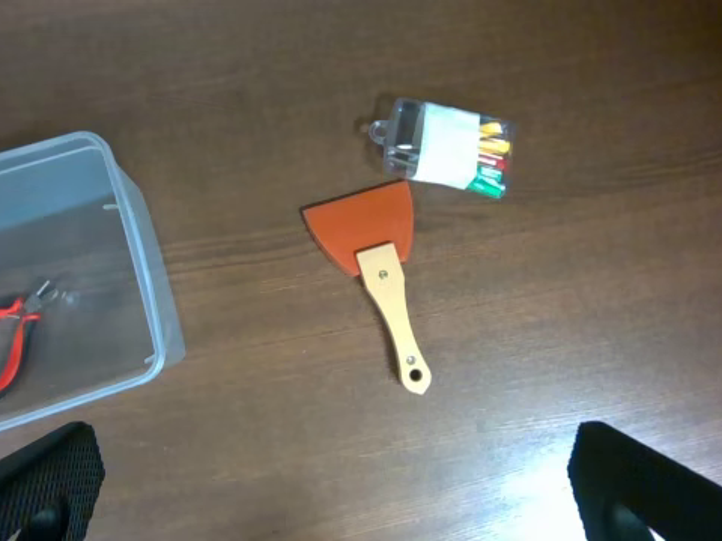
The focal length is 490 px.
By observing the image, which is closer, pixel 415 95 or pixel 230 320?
pixel 230 320

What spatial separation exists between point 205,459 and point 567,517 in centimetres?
30.9

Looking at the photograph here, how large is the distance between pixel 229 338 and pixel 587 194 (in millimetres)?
352

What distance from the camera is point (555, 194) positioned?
463mm

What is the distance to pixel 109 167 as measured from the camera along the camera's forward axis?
332mm

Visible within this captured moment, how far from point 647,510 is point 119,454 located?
42.5 cm

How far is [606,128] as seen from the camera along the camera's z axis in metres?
0.477

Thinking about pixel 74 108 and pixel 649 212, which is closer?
pixel 74 108

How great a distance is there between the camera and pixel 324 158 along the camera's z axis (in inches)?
17.74

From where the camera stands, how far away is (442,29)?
0.480m

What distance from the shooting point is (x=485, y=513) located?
0.416m

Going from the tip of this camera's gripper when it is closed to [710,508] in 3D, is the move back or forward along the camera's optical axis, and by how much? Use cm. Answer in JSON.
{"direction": "back", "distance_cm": 3.1}

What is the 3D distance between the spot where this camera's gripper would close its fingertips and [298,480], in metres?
0.347

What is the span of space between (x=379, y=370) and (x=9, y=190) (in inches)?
13.18

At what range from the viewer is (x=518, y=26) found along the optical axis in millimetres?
487

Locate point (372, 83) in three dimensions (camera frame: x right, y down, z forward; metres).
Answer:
(0.010, -0.178, 0.466)

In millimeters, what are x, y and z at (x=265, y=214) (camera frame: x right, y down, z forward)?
(-87, -51, 438)

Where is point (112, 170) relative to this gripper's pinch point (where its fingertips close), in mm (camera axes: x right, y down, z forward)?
(-169, -105, 238)

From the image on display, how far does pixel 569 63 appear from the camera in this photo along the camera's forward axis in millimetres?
485

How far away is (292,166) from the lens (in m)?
0.447

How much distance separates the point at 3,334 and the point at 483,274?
1.402ft

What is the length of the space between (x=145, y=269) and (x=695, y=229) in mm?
480

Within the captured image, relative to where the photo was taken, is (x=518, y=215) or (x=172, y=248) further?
(x=518, y=215)

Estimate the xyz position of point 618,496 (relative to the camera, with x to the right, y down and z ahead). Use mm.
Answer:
(41, 36, 81)

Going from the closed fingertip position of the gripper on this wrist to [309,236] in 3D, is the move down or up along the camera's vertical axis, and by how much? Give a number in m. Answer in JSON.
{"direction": "up", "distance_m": 0.065}
